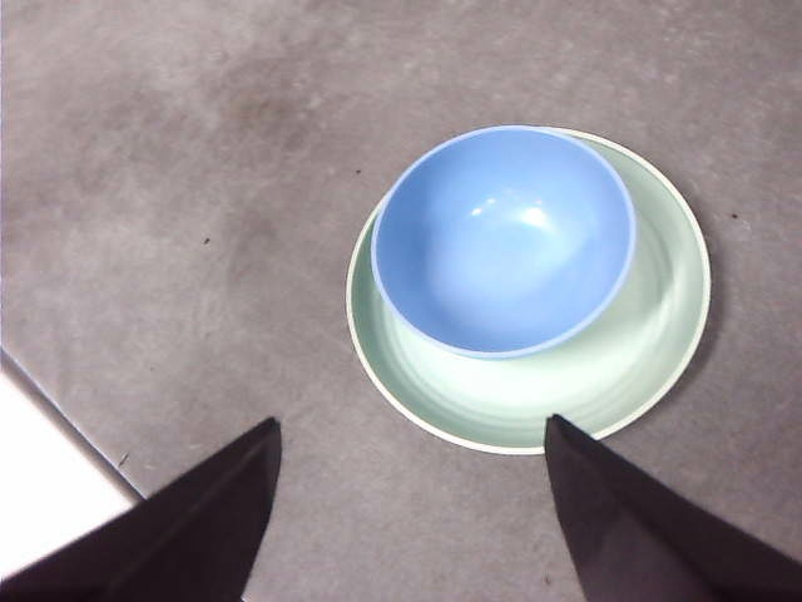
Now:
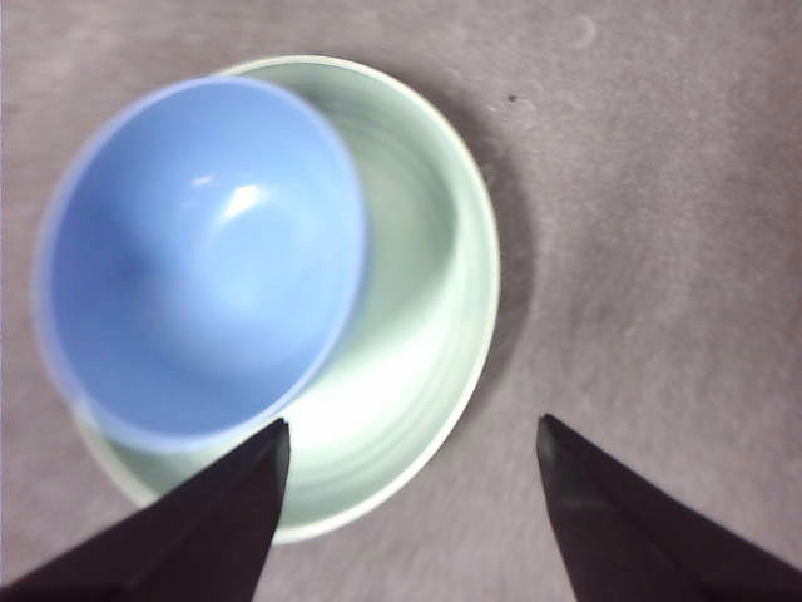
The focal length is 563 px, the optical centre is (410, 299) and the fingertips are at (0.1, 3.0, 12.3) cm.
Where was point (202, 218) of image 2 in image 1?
[485, 218]
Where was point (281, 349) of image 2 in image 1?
[506, 325]
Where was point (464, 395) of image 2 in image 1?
[644, 405]
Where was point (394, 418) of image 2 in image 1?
[575, 404]
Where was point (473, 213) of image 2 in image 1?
[689, 280]
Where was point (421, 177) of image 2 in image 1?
[648, 242]
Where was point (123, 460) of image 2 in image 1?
[359, 332]
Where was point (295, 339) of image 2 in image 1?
[518, 323]
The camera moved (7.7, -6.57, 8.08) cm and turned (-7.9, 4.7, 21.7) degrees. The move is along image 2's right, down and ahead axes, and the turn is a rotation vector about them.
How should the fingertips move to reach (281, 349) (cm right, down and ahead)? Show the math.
Same point in image 1: (506, 325)
Lens distortion: small
Without the rotation = (506, 325) rotated by (7.9, -4.7, -21.7) degrees = (449, 220)
Parallax in x = 449 - 281 = 168 px
Pixels from centre = 449 - 410 = 39 px
Depth = (focal length · move right - pixels from centre · move ahead) / parallax = (563 · 7.7 - 39 · 8.08) / 168 = (4335.1 - 315.12) / 168 = 4019.98 / 168 = 23.9 cm
Right of the camera = (x - centre x) · depth / focal length = (281 - 410) · 23.9 / 563 = -5.5 cm
Down from the camera = (y - centre y) · depth / focal length = (349 - 299) · 23.9 / 563 = 2.1 cm
Offset = (right, down, depth) - fingertips = (-5.5, 2.1, 23.9) - (0.1, 3.0, 12.3) = (-5.6, -0.9, 11.6) cm
Between the fingers? no
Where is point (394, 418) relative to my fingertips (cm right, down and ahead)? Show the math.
Same point in image 1: (575, 404)
Lens distortion: small
Without the rotation = (575, 404) rotated by (7.9, -4.7, -21.7) degrees = (538, 268)
Parallax in y = 268 - 418 = -150 px
Pixels from centre = 268 - 299 = -31 px
Depth = (focal length · move down - pixels from centre · move ahead) / parallax = (563 · (-6.57) - (-31) · 8.08) / (-150) = (-3698.91 - (-250.48)) / (-150) = -3448.43 / (-150) = 23.0 cm
Right of the camera = (x - centre x) · depth / focal length = (394 - 410) · 23.0 / 563 = -0.7 cm
Down from the camera = (y - centre y) · depth / focal length = (418 - 299) · 23.0 / 563 = 4.9 cm
Offset = (right, down, depth) - fingertips = (-0.7, 4.9, 23.0) - (0.1, 3.0, 12.3) = (-0.8, 1.9, 10.7) cm
Between the fingers? no
